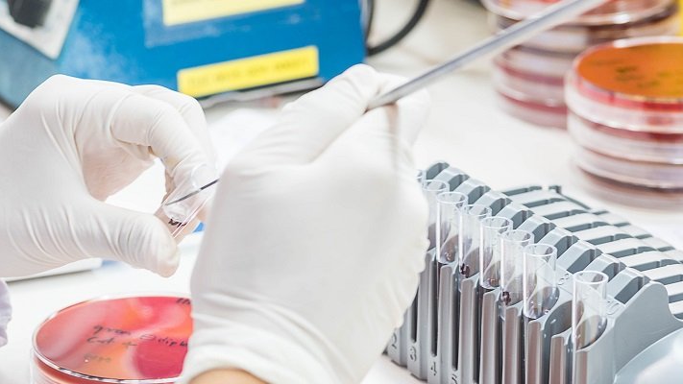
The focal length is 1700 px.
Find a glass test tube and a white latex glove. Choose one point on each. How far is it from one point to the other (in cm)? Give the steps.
Glass test tube: pixel (588, 307), depth ≈ 63.0 cm
White latex glove: pixel (67, 182), depth ≈ 66.2 cm
Gap in the image plane ≈ 20.2 cm
Depth gap = 66.2 - 63.0 = 3.2 cm
Straight-line distance = sqrt(gap in the image plane^2 + depth gap^2) = sqrt(20.2^2 + 3.2^2) = 20.5 cm
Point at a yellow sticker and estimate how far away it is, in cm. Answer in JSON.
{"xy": [249, 72], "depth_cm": 96.2}
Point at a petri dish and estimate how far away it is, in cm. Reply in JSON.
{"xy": [538, 61], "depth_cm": 94.6}
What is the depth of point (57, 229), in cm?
66.1
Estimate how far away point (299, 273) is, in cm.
59.8
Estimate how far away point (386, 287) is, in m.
0.604
